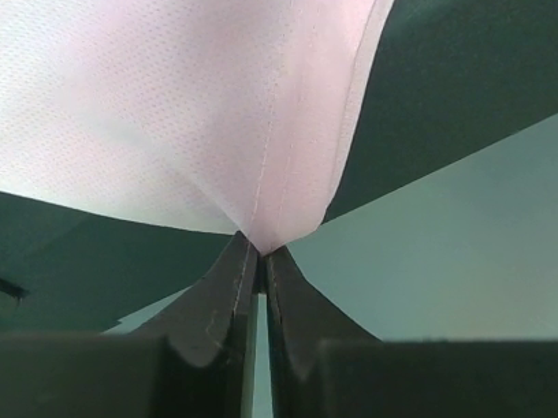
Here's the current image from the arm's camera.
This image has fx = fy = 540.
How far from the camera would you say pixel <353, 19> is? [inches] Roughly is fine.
5 inches
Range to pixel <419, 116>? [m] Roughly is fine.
0.17 meters
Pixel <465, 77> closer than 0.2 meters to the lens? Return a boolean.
True
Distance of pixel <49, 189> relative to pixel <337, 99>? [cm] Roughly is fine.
9 centimeters
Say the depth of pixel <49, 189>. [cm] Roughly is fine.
16 centimeters
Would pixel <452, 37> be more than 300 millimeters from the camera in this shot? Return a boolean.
False
